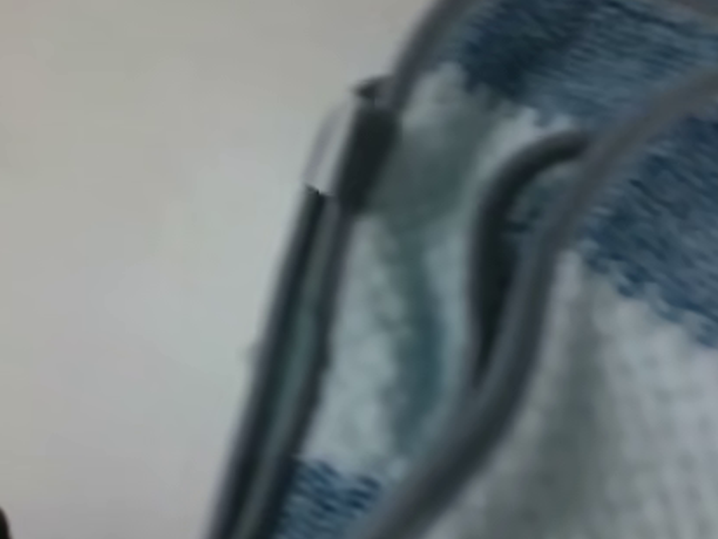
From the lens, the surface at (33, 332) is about 0.31 meters away.
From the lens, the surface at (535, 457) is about 0.17 meters away.
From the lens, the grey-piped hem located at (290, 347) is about 0.21 meters away.
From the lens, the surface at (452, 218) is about 0.23 meters away.
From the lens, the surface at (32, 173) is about 0.33 meters away.
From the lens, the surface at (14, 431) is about 0.31 meters away.
